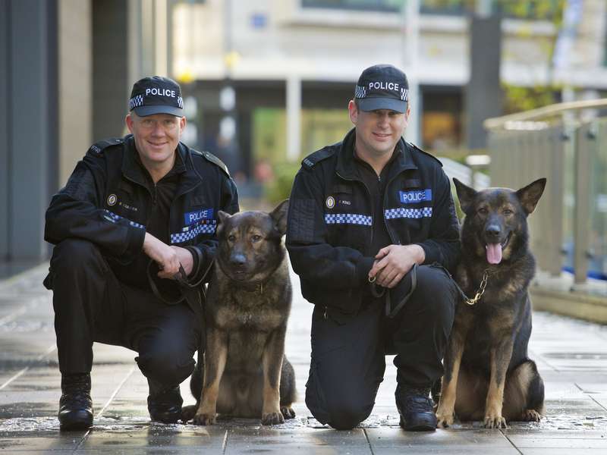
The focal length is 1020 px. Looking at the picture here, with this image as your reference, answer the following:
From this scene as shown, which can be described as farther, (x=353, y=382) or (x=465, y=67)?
(x=465, y=67)

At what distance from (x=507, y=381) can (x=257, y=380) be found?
1.25m

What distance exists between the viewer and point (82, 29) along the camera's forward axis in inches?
570

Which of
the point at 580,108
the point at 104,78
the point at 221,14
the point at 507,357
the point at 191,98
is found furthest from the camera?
the point at 221,14

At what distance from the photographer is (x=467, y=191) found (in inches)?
203

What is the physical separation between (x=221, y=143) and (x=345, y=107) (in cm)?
577

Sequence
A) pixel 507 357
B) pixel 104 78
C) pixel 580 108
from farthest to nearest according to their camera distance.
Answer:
pixel 104 78 → pixel 580 108 → pixel 507 357

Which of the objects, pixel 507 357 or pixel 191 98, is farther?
pixel 191 98

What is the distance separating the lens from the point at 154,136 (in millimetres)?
5148

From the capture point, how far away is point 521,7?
81.9 feet

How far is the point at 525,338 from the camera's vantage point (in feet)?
16.7

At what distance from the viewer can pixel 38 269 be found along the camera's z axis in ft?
41.5

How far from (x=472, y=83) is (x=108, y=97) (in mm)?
6232

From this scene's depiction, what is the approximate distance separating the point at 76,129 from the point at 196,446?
34.1ft

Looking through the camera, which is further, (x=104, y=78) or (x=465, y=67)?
(x=465, y=67)

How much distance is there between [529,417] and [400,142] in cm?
151

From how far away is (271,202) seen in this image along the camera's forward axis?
29438mm

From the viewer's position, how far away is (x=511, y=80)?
3878 cm

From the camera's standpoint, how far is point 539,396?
16.6 ft

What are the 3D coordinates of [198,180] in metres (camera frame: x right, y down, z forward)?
(-0.54, -0.24, 5.27)

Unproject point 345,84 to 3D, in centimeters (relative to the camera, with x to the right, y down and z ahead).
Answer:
(171, -579, 4144)

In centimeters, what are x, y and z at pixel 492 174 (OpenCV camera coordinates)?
(219, -62, 1183)

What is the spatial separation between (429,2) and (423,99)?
3.98 metres
